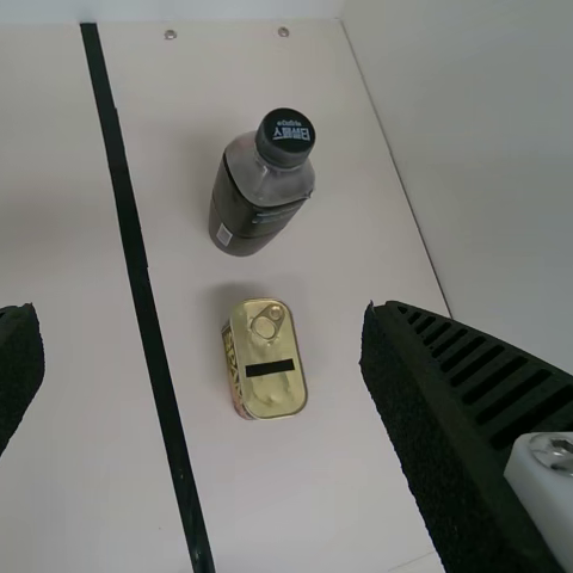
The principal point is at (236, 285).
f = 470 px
Estimate the offset from the camera to the plastic bottle in mm, expressed along x forward, y right, z down. Answer: 343, 22, -78
